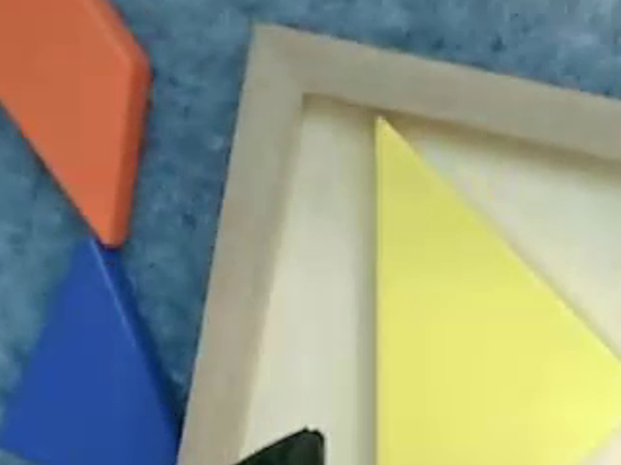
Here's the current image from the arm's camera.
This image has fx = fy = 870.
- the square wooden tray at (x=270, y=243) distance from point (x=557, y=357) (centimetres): 5.5
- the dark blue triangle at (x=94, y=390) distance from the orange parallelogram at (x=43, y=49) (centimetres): 6.2
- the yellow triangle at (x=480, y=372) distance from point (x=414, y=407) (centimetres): 1.4
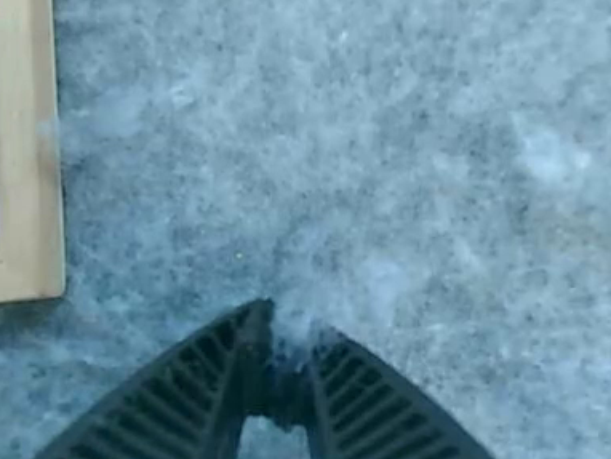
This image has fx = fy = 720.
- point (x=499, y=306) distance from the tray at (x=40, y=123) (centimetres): 9.5
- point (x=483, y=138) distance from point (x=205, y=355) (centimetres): 6.4
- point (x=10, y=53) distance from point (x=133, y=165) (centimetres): 3.3
